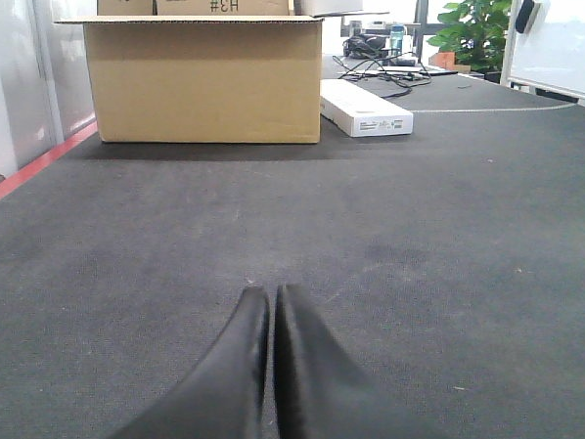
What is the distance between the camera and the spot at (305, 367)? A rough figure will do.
8 centimeters
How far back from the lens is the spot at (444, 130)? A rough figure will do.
111 centimeters
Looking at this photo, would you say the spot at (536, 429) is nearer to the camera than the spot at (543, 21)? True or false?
true
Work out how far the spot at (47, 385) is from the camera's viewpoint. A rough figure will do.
35 centimeters
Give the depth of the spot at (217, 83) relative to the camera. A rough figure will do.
94 centimeters
